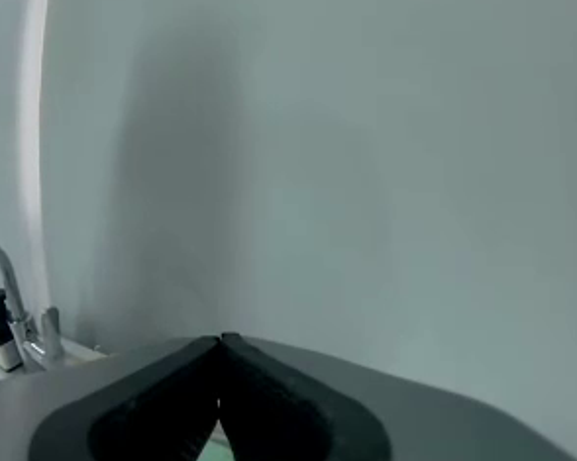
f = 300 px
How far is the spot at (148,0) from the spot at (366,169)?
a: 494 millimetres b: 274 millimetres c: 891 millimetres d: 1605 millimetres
a
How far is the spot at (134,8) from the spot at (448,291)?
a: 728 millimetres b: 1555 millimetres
a
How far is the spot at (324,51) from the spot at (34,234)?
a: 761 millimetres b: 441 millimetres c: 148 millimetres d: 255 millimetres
a
